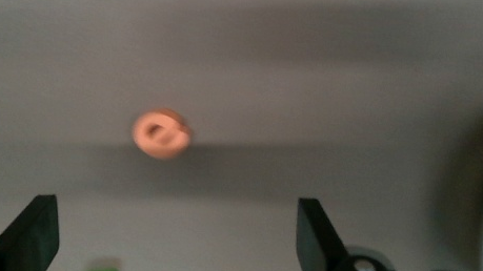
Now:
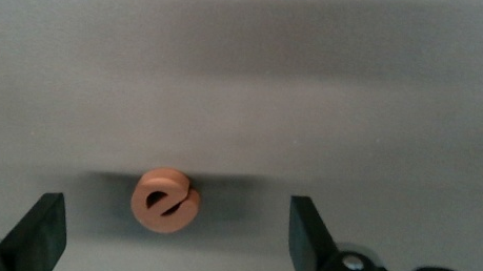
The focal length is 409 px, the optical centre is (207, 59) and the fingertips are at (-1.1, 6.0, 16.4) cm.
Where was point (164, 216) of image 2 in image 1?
[163, 145]
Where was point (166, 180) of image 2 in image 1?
[165, 116]
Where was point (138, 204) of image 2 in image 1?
[139, 133]
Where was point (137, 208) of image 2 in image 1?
[138, 136]
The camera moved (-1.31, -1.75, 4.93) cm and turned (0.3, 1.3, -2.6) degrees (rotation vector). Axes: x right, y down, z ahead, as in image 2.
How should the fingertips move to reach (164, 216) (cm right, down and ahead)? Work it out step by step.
Match in image 1: (163, 145)
Lens distortion: small
Corrected for the turn = (163, 145) rotated by (-0.3, -1.3, 2.6) degrees = (150, 145)
Shift in y = 145 - 216 = -71 px
Pixels from centre = 145 - 59 = 86 px
Depth = (focal length · move down - pixels from centre · move ahead) / shift = (409 · (-1.75) - 86 · 4.93) / (-71) = (-715.75 - 423.98) / (-71) = -1139.73 / (-71) = 16.1 cm
Right of the camera = (x - centre x) · depth / focal length = (164 - 207) · 16.1 / 409 = -1.7 cm
Down from the camera = (y - centre y) · depth / focal length = (216 - 59) · 16.1 / 409 = 6.2 cm
Offset = (right, down, depth) - fingertips = (-1.7, 6.2, 16.1) - (-1.1, 6.0, 16.4) = (-0.6, 0.2, -0.3) cm
If I closed now, would that point be between the fingertips? yes
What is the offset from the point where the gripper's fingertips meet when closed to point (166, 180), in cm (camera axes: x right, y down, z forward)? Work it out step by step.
Match in image 1: (165, 116)
Lens distortion: small
Corrected for the turn = (165, 116) rotated by (-0.3, -1.3, 2.6) degrees = (153, 116)
Shift in y = 116 - 180 = -64 px
Pixels from centre = 116 - 59 = 57 px
Depth = (focal length · move down - pixels from centre · move ahead) / shift = (409 · (-1.75) - 57 · 4.93) / (-64) = (-715.75 - 281.01) / (-64) = -996.76 / (-64) = 15.6 cm
Right of the camera = (x - centre x) · depth / focal length = (166 - 207) · 15.6 / 409 = -1.6 cm
Down from the camera = (y - centre y) · depth / focal length = (180 - 59) · 15.6 / 409 = 4.6 cm
Offset = (right, down, depth) - fingertips = (-1.6, 4.6, 15.6) - (-1.1, 6.0, 16.4) = (-0.5, -1.4, -0.8) cm
If I closed now, would that point be between the fingertips? maybe
